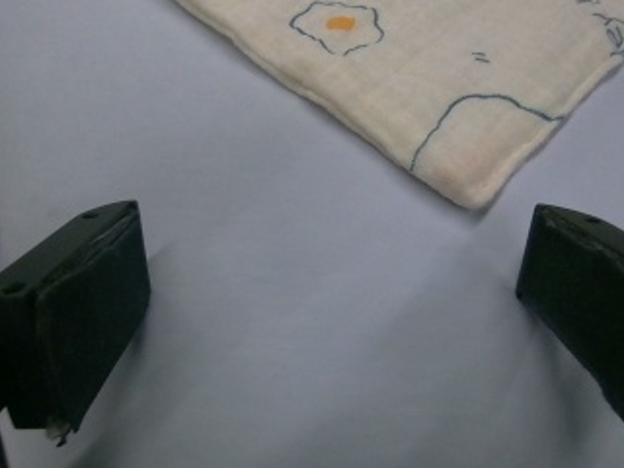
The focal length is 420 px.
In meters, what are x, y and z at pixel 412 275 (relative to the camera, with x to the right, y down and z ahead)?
(0.024, 0.010, 0.103)

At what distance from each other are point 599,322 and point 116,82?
136 mm

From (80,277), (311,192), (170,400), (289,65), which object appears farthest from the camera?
(289,65)

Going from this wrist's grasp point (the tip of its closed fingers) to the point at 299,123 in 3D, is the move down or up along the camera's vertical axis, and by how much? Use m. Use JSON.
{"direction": "up", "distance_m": 0.034}

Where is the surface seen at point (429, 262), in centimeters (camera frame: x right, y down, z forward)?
(2.9, 0.7, 10.5)

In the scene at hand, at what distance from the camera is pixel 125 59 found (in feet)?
0.43

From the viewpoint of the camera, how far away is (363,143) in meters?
0.12

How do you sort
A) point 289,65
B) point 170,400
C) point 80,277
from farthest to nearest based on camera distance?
point 289,65
point 170,400
point 80,277

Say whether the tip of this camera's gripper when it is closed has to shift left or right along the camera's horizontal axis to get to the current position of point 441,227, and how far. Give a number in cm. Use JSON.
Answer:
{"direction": "right", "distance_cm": 2.5}

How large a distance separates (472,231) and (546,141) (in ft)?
0.13

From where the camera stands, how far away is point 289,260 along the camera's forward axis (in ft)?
0.34

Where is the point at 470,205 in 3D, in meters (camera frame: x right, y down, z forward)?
(0.042, -0.007, 0.112)

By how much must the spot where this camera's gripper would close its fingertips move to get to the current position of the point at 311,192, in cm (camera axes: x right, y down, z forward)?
(-0.9, -1.3, 0.1)

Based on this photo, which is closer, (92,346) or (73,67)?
(92,346)

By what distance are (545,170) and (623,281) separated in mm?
60

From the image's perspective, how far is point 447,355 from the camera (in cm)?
9.4

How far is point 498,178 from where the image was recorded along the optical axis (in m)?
0.12

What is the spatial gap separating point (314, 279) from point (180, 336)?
0.109 ft

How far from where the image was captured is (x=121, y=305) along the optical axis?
7.9 cm

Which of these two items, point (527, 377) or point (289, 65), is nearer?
point (527, 377)

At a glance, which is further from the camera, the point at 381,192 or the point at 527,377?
the point at 381,192

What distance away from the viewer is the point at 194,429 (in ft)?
0.28

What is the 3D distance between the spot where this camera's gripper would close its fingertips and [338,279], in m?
0.01

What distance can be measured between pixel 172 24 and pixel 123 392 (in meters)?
0.12

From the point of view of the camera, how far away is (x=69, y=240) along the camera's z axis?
0.232ft

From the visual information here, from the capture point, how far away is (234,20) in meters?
0.14
